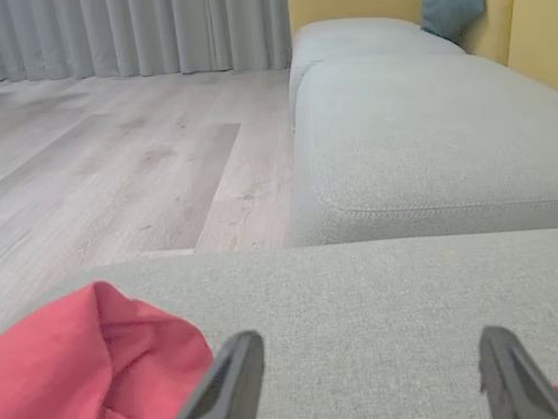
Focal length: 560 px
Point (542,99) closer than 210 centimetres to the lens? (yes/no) yes
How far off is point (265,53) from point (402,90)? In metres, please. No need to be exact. About 2.85 metres.
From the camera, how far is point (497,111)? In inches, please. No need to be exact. Looks like 35 inches.
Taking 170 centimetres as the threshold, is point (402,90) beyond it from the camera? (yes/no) no
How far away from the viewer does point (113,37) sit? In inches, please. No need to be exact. That's 150 inches.
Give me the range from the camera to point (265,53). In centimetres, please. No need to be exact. Roughly 381 centimetres.
